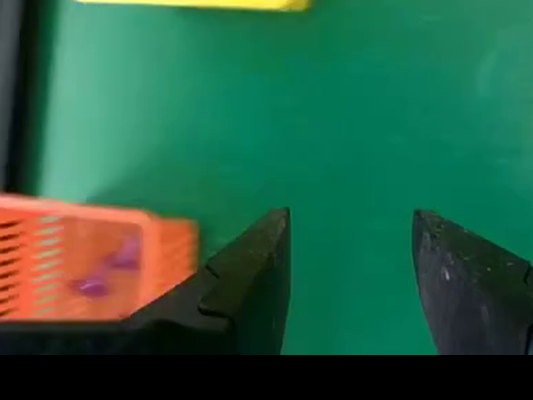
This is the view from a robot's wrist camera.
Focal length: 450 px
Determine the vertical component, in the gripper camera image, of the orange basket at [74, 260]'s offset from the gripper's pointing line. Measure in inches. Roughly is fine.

down 4 inches

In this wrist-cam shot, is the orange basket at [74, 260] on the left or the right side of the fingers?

left

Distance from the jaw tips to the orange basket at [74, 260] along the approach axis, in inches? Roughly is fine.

5 inches

